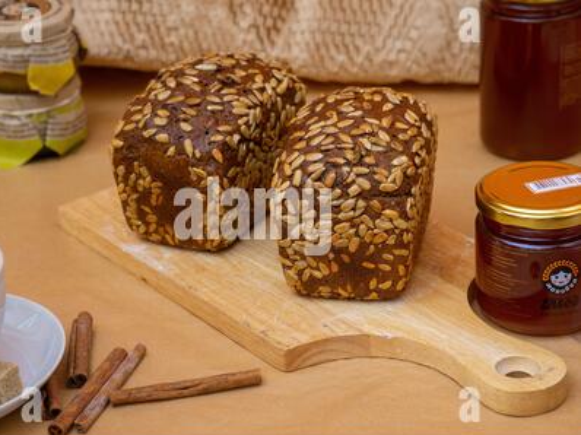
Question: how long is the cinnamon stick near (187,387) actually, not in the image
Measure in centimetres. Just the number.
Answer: 7.5

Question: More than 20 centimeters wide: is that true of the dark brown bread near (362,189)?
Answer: No.

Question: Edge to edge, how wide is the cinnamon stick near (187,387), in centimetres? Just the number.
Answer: 0.8

